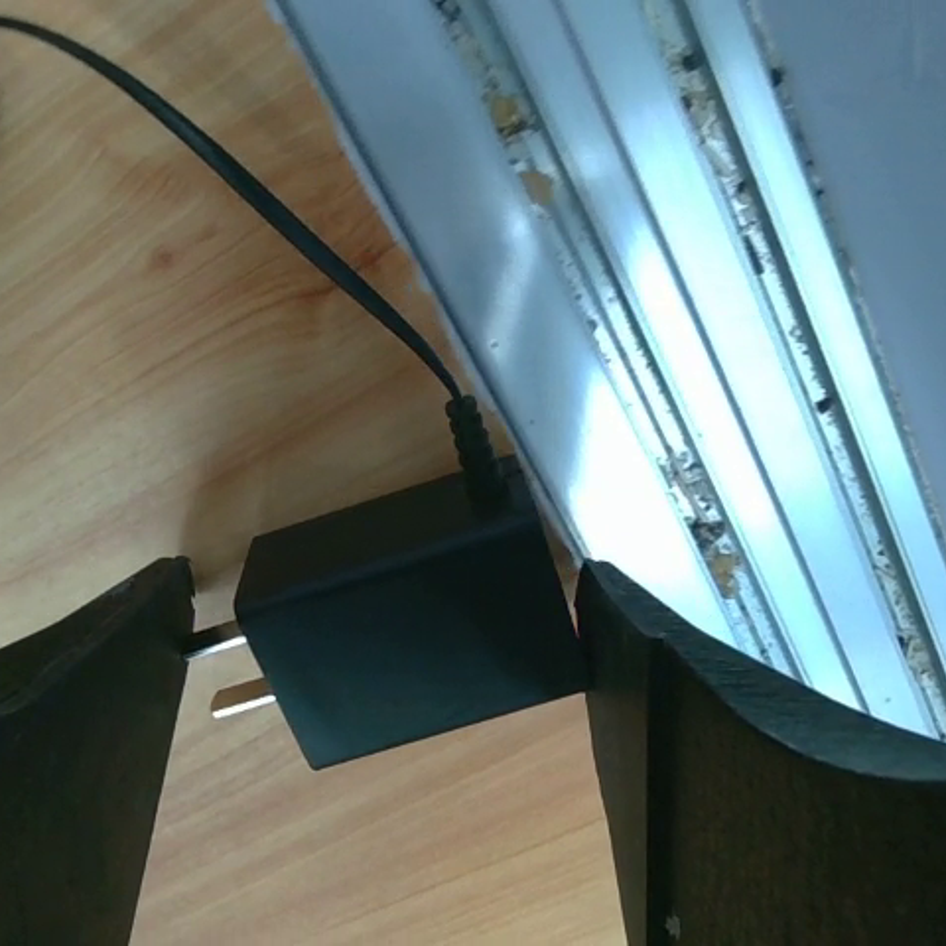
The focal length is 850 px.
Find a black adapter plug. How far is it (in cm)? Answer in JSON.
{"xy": [401, 600], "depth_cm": 12.9}
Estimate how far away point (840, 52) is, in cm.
14.2
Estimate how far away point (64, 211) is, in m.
0.133
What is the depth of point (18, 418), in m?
0.144
